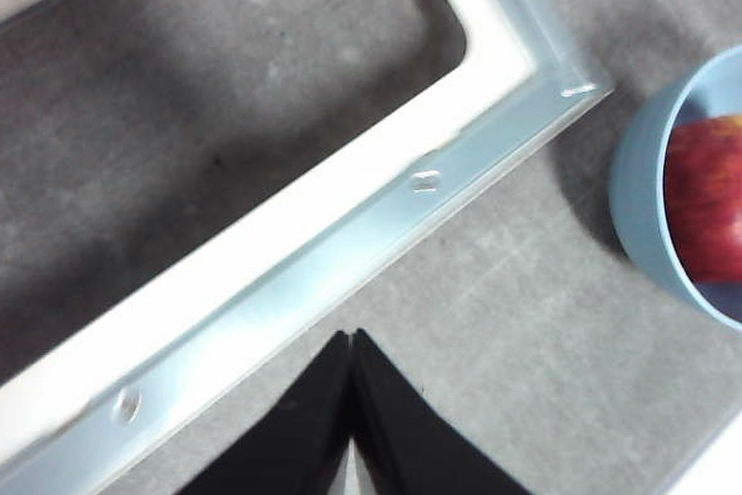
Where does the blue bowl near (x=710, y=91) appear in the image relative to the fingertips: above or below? Above
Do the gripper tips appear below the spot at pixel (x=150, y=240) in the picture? Yes
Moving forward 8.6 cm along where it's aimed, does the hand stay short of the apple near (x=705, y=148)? Yes
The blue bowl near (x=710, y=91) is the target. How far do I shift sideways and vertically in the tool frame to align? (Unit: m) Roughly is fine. 0.17 m to the right; 0.03 m up
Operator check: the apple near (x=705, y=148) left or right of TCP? Right
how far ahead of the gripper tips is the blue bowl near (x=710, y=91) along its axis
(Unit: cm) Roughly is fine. 17 cm
